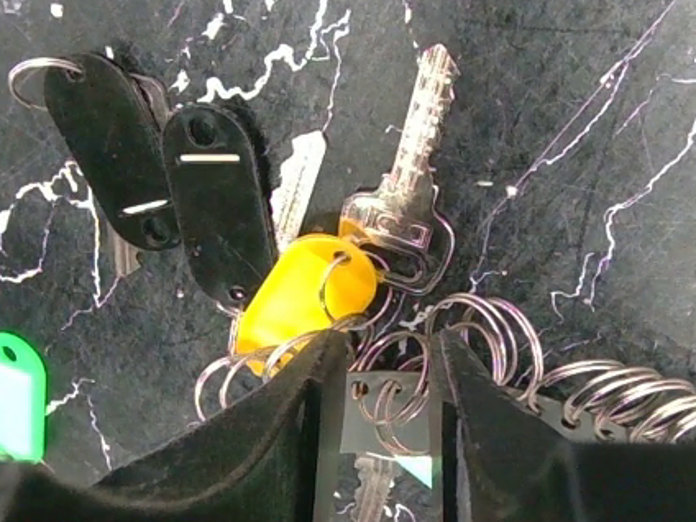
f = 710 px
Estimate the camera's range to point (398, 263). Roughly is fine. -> Approximately 16 centimeters
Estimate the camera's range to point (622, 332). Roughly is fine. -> Approximately 15 centimeters
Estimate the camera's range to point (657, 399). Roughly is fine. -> Approximately 15 centimeters
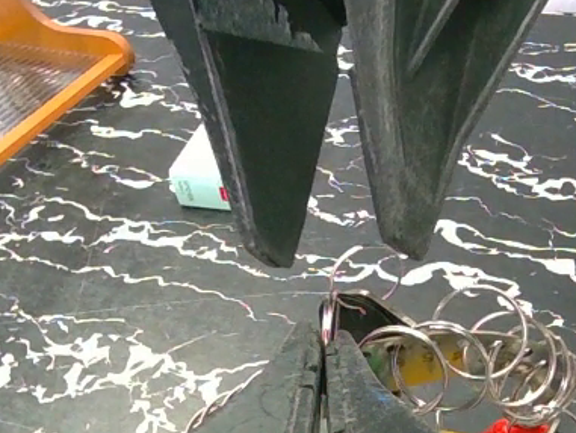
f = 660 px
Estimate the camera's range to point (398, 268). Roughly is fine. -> Approximately 41 centimeters
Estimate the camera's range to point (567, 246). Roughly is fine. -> Approximately 40 centimeters
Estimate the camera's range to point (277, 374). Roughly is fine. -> Approximately 11 centimeters
